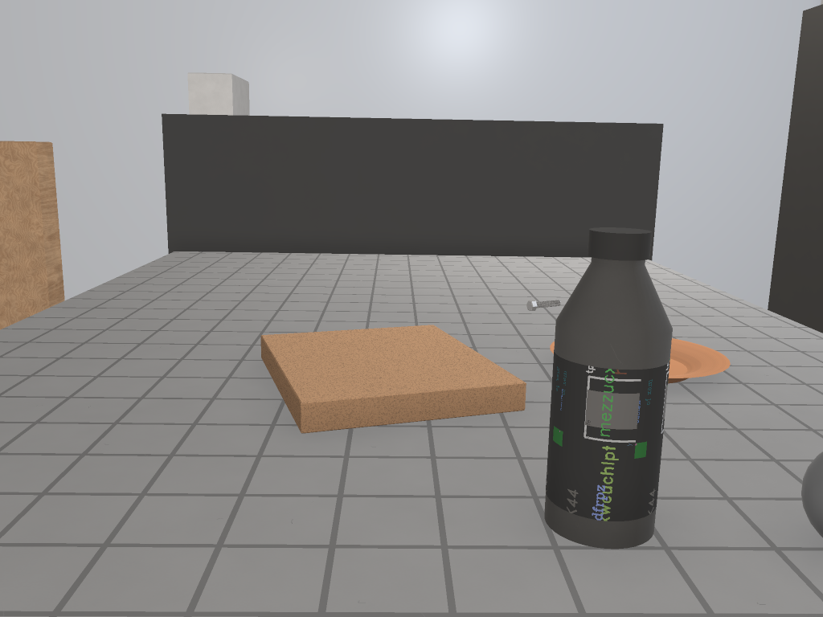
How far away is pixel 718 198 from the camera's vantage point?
4579 mm

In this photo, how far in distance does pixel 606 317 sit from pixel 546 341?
437mm

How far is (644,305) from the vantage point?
0.357 metres

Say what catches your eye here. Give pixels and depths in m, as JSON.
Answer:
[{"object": "bottle", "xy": [608, 398], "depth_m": 0.358}, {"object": "box", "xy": [385, 377], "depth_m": 0.572}]

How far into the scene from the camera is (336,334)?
705 millimetres

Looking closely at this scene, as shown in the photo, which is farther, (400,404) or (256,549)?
(400,404)

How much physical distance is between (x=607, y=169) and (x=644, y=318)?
1116 mm

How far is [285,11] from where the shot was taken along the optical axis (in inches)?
145.64

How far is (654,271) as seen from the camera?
1.276 m

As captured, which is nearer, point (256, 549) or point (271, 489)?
point (256, 549)

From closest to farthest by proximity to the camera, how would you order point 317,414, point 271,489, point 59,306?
1. point 271,489
2. point 317,414
3. point 59,306

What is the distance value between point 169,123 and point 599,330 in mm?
1201

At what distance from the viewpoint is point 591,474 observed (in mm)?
368

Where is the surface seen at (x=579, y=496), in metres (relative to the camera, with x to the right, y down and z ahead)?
(0.084, 0.094, 0.374)

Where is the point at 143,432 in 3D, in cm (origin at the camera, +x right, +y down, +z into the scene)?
(-18.5, 8.6, 51.5)

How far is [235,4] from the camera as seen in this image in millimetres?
3631

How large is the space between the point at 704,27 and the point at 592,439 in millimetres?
4593

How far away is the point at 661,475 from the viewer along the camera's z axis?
46.1 cm
